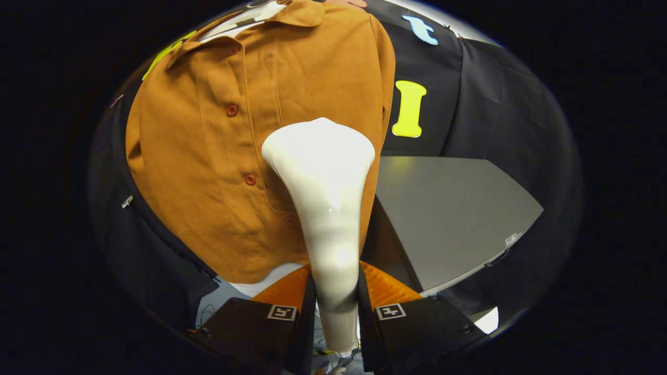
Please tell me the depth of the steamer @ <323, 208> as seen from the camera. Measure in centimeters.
approximately 11.9 centimeters

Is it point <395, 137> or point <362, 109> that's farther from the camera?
point <395, 137>

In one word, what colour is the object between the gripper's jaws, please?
White

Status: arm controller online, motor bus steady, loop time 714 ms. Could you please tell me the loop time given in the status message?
714 ms

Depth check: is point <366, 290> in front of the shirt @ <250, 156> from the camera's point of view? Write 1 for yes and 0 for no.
1

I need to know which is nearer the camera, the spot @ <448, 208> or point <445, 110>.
the spot @ <448, 208>

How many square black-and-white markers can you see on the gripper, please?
Two markers

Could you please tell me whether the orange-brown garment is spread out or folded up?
Spread out

